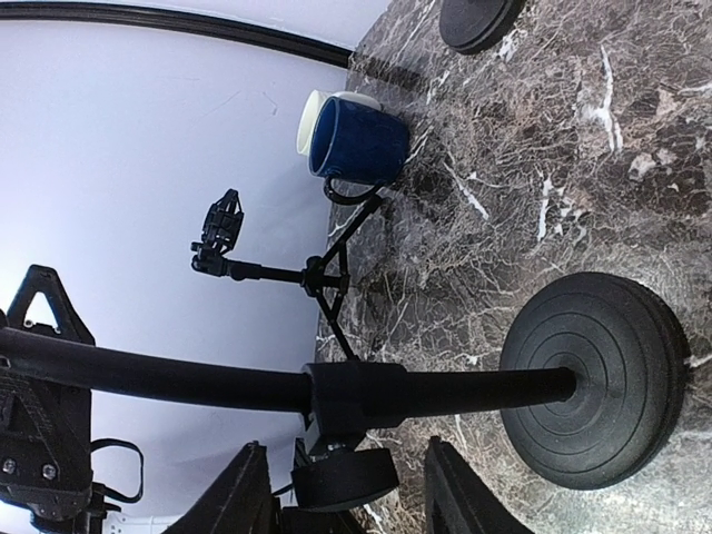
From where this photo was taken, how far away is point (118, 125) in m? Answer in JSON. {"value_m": 0.537}
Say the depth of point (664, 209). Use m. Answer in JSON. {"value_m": 0.134}
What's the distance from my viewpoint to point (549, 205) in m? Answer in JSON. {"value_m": 0.207}
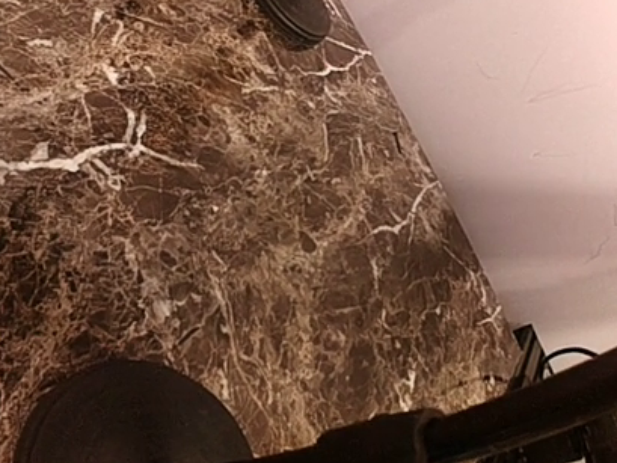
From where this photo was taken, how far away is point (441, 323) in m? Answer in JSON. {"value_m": 0.456}
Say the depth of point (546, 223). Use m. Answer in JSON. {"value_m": 0.611}
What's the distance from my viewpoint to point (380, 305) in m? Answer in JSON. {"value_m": 0.393}
